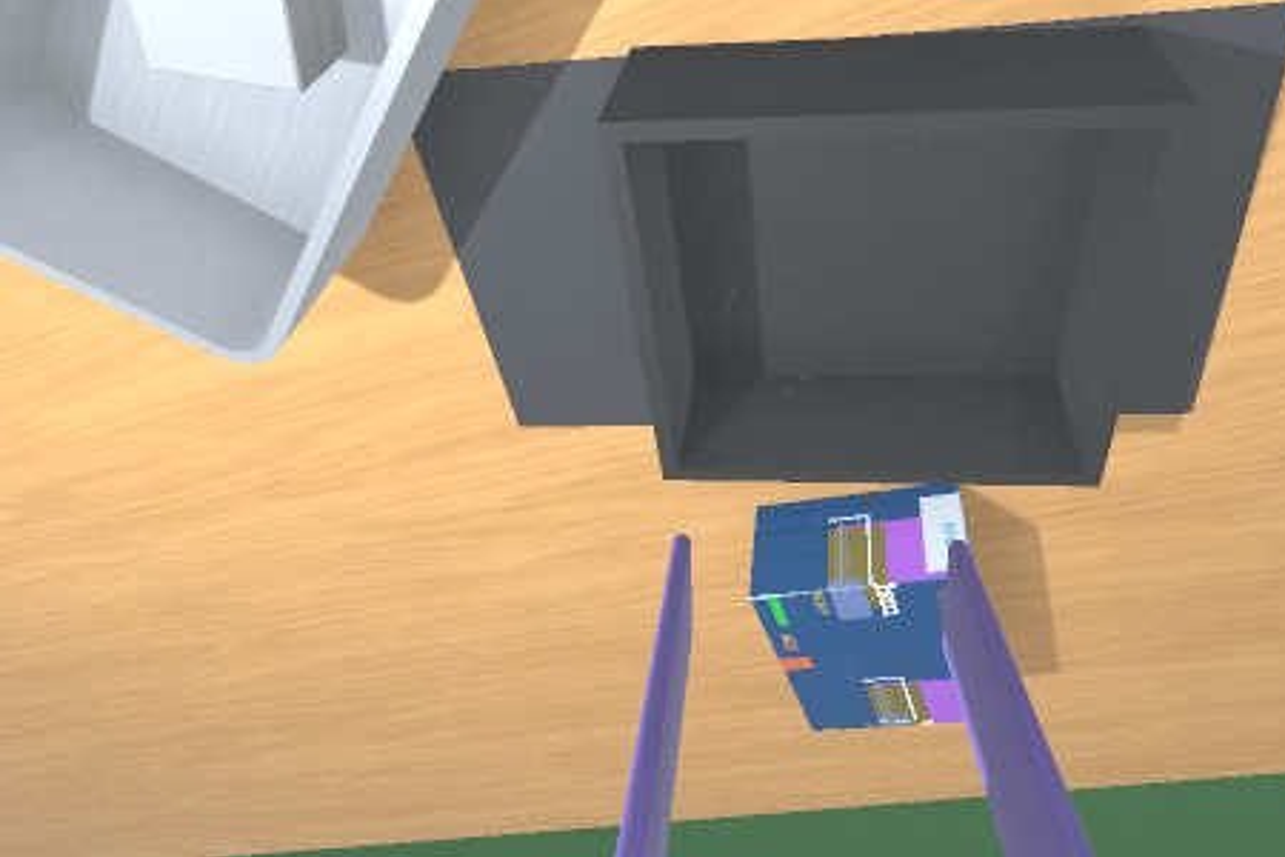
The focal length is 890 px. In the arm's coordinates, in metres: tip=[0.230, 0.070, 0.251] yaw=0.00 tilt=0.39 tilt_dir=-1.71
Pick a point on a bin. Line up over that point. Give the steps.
Bin: at (895, 249)
Spot straight below the gripper: (825, 23)
Error right in the image ≈ 0.038 m
Error up in the image ≈ -0.104 m
Image right, in the arm's axes = (cos(yaw), sin(yaw)) = (cos(0.00), sin(0.00)) = (1.000, 0.000)
Image up, in the arm's axes = (-sin(yaw), cos(yaw)) = (0.000, 1.000)
Move = error right × image right + error up × image up = 0.038 × (1.000, 0.000) + (-0.104) × (0.000, 1.000) = (0.038, -0.104) m
Target = tip + move = (0.230, 0.070) + (0.038, -0.104) = (0.268, -0.034) m
Distance to move = √(0.038² + (-0.104)²) = 0.111 m
Lined up already (within 0.02 m)? 0.111 ≥ 0.02, so no
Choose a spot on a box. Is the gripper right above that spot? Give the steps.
Box: at (860, 604)
Spot straight below the gripper: (825, 23)
Error right in the image ≈ 0.036 m
Error up in the image ≈ -0.294 m
Image right, in the arm's axes = (cos(yaw), sin(yaw)) = (cos(0.00), sin(0.00)) = (1.000, 0.000)
Image up, in the arm's axes = (-sin(yaw), cos(yaw)) = (0.000, 1.000)
Move = error right × image right + error up × image up = 0.036 × (1.000, 0.000) + (-0.294) × (0.000, 1.000) = (0.036, -0.294) m
Target = tip + move = (0.230, 0.070) + (0.036, -0.294) = (0.266, -0.224) m
Distance to move = √(0.036² + (-0.294)²) = 0.296 m
Lined up (within 0.02 m)? 0.296 ≥ 0.02, so no
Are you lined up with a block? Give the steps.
Block: at (235, 7)
Spot straight below the gripper: (825, 23)
Error right in the image ≈ -0.212 m
Error up in the image ≈ 0.019 m
Image right, in the arm's axes = (cos(yaw), sin(yaw)) = (cos(0.00), sin(0.00)) = (1.000, 0.000)
Image up, in the arm's axes = (-sin(yaw), cos(yaw)) = (0.000, 1.000)
Move = error right × image right + error up × image up = -0.212 × (1.000, 0.000) + 0.019 × (0.000, 1.000) = (-0.212, 0.019) m
Target = tip + move = (0.230, 0.070) + (-0.212, 0.019) = (0.018, 0.089) m
Distance to move = √((-0.212)² + 0.019²) = 0.213 m
Lined up (within 0.02 m)? 0.213 ≥ 0.02, so no
